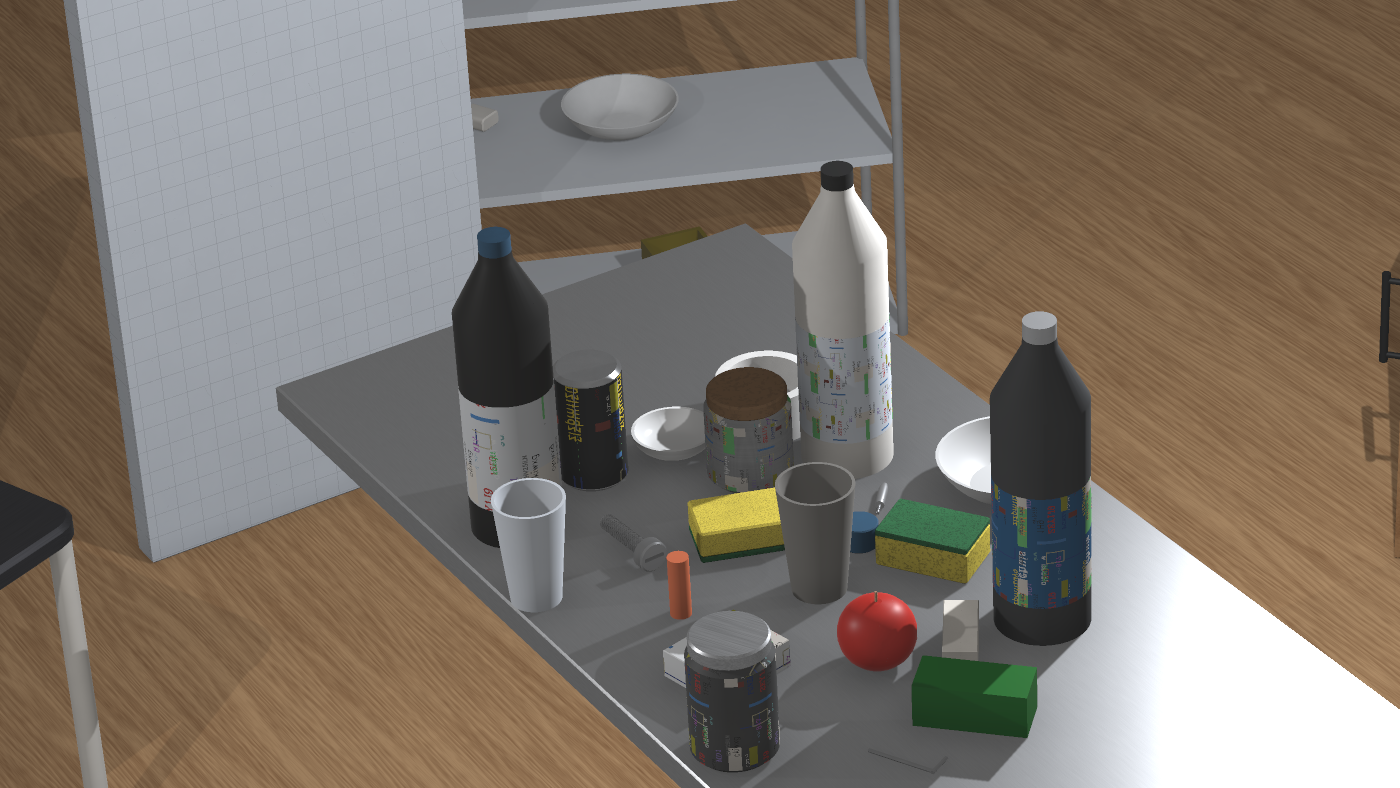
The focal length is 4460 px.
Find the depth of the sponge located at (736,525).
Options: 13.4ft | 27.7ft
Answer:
13.4ft
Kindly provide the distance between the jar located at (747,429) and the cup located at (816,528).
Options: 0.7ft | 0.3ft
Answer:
0.7ft
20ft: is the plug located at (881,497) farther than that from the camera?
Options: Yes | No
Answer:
No
